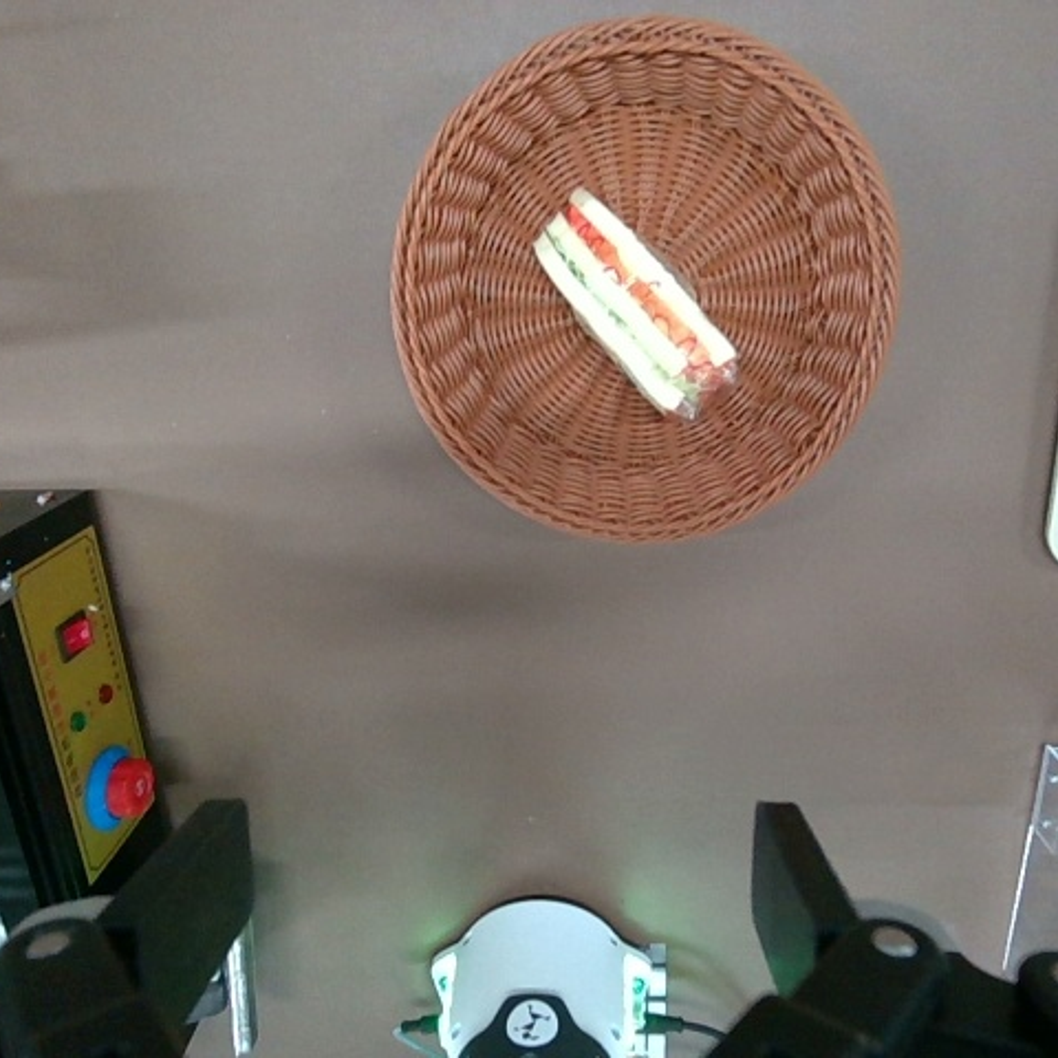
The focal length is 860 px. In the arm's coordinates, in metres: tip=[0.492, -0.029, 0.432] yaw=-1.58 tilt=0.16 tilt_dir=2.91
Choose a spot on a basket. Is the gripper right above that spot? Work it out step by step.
Basket: pixel (799, 287)
Where the gripper would land: (571, 418)
Error right in the picture ≈ 0.142 m
Error up in the picture ≈ 0.082 m
Picture right, in the arm's axes = (cos(yaw), sin(yaw)) = (cos(-1.58), sin(-1.58)) = (-0.009, -1.000)
Picture up, in the arm's axes = (-sin(yaw), cos(yaw)) = (1.000, -0.009)
Move = error right × picture right + error up × picture up = 0.142 × (-0.009, -1.000) + 0.082 × (1.000, -0.009) = (0.081, -0.143) m
New position = tip + move = (0.492, -0.029) + (0.081, -0.143) = (0.573, -0.172) m
Length of the move = √(0.081² + (-0.143)²) = 0.164 m
Lined up (within 0.02 m)? 0.164 ≥ 0.02, so no
